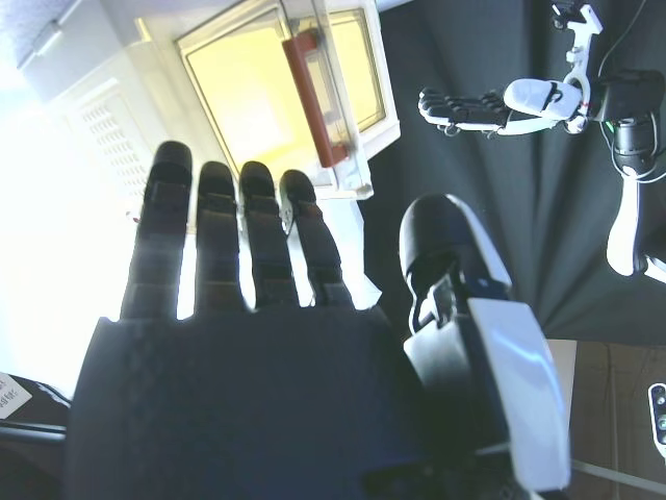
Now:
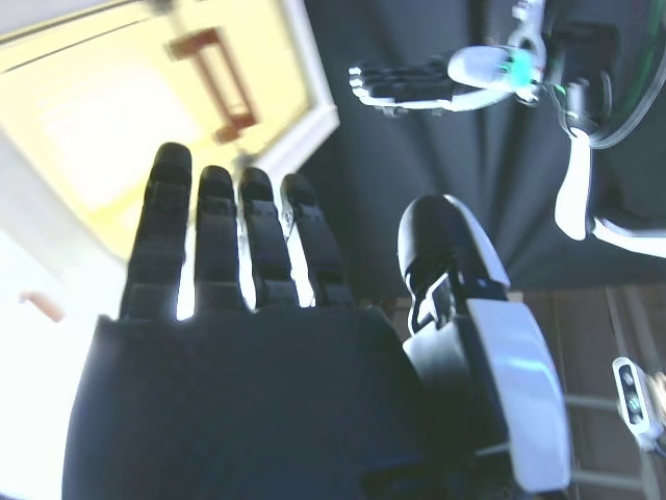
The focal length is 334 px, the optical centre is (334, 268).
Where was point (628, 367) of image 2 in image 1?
[659, 387]
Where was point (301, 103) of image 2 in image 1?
[372, 114]
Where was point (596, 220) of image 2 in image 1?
[648, 260]
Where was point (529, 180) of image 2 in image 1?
[584, 220]
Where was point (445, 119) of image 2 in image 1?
[503, 155]
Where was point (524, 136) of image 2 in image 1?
[581, 177]
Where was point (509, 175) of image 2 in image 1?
[564, 214]
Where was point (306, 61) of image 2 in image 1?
[381, 83]
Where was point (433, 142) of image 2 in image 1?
[489, 175]
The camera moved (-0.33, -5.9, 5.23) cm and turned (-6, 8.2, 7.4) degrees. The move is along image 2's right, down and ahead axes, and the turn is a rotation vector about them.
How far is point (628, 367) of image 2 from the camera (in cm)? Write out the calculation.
Same point in image 1: (659, 387)
Lens distortion: too large to triangulate
Estimated depth ≈ 34.1 cm
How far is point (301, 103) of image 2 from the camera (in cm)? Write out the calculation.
Same point in image 1: (372, 114)
Lens distortion: small
With the camera's turn undone = (372, 114) rotated by (6, -8.2, -7.4) degrees = (301, 69)
Shift in y = 69 - 103 = -34 px
Pixels from centre = 69 - 268 = -199 px
Depth = (focal length * move down - pixels from centre * move ahead) / shift = (334 * (-5.9) - (-199) * 5.23) / (-34) = (-1970.6 - (-1040.77)) / (-34) = -929.83 / (-34) = 27.3 cm
